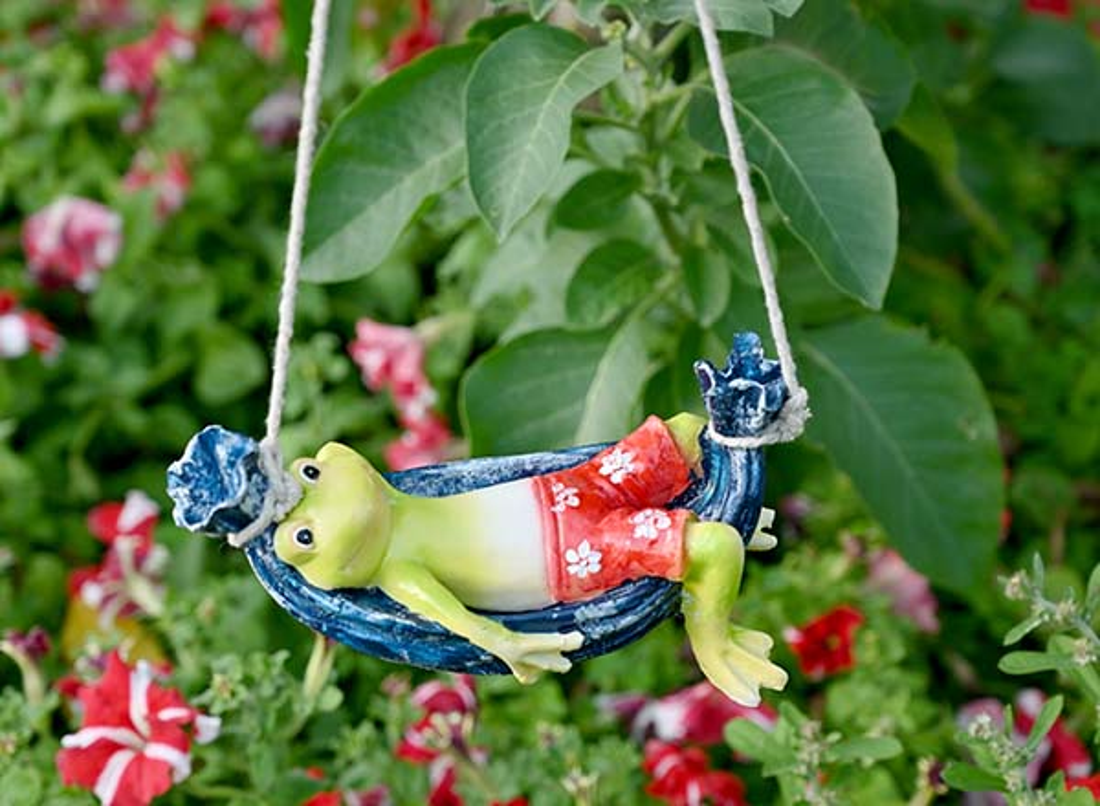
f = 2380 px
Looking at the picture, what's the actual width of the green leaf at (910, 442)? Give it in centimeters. Approx. 5.2 centimeters
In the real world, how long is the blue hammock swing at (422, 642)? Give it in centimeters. Approx. 14.2 centimeters
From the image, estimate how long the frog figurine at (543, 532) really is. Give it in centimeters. Approx. 14.5 centimeters
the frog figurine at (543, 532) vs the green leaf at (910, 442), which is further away The green leaf
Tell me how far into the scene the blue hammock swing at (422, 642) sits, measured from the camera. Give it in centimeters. Approx. 58.0 centimeters
